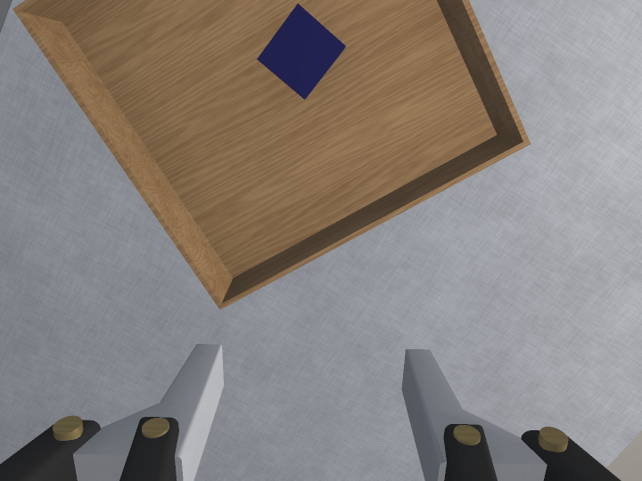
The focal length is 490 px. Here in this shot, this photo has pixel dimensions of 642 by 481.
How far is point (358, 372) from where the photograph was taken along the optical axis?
49.5 centimetres

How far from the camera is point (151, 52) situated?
40.1cm

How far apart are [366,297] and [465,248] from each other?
0.103 m

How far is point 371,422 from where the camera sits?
20.19 inches

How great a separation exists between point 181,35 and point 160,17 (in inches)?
0.82

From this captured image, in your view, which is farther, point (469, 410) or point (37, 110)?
point (469, 410)

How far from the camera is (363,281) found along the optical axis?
0.465 meters

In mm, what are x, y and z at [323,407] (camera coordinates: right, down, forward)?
(2, 174, 507)

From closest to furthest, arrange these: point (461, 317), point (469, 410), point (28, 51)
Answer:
point (28, 51), point (461, 317), point (469, 410)

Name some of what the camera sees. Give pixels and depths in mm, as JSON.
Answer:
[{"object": "block", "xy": [301, 52], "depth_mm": 355}, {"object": "bin", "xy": [266, 145], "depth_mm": 424}]

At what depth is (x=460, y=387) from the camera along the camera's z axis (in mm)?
500

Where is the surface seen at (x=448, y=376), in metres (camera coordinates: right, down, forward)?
(0.129, 0.138, 0.496)

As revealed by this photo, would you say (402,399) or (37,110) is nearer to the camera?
(37,110)

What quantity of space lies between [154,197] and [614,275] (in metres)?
0.424

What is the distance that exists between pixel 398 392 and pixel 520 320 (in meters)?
0.142

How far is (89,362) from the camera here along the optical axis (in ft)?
1.610

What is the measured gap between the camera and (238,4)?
0.390m

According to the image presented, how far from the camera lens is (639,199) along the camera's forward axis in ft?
1.450
